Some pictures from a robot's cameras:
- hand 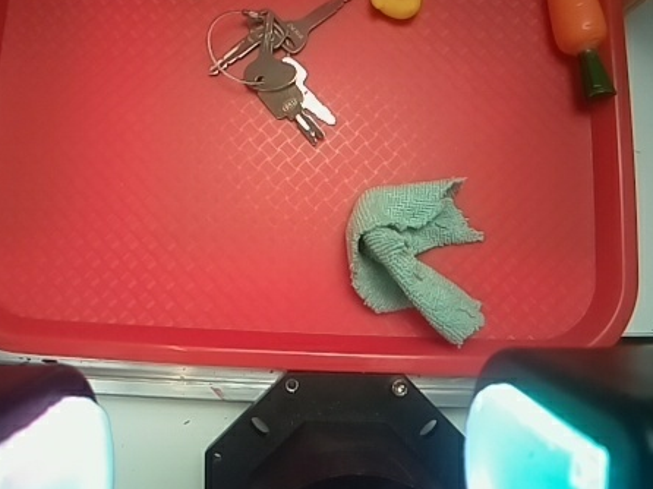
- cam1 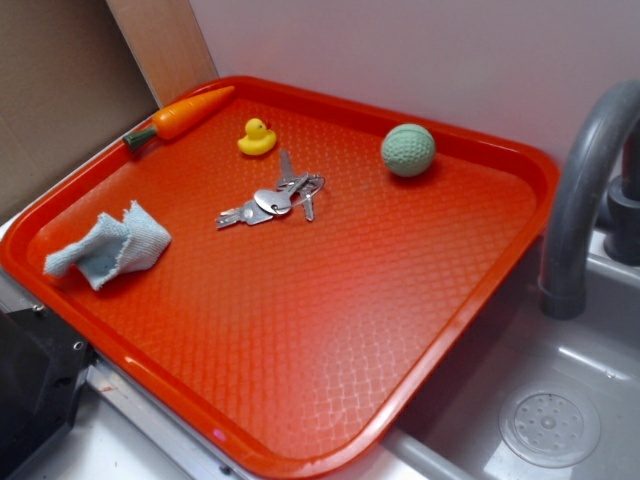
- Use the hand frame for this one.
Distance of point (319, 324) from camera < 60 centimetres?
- yes
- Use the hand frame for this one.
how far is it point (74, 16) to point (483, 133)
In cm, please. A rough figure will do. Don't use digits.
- twenty-eight centimetres
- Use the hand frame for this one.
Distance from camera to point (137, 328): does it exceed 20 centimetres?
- yes
